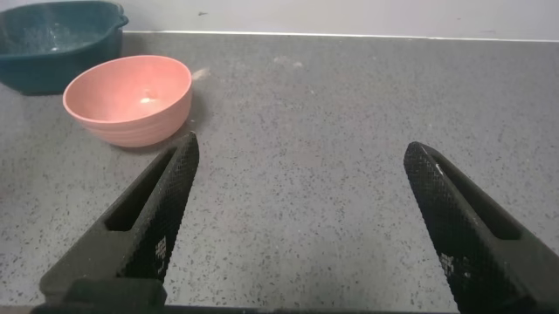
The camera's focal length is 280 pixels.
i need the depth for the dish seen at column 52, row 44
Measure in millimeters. Looks like 522 millimeters.
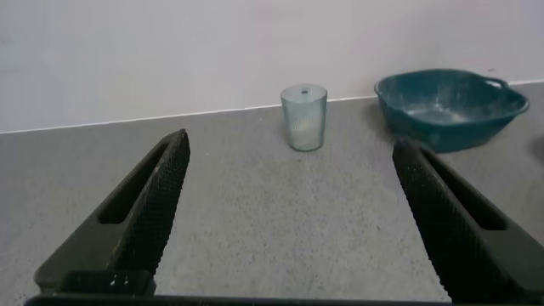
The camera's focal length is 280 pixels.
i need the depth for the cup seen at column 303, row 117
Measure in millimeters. Looks like 486 millimeters.
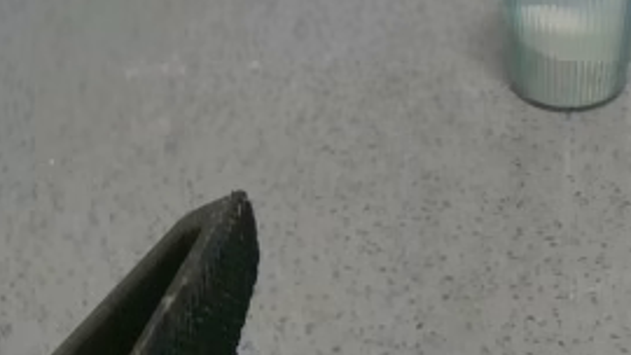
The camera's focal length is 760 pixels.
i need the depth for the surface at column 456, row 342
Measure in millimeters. Looks like 318 millimeters.
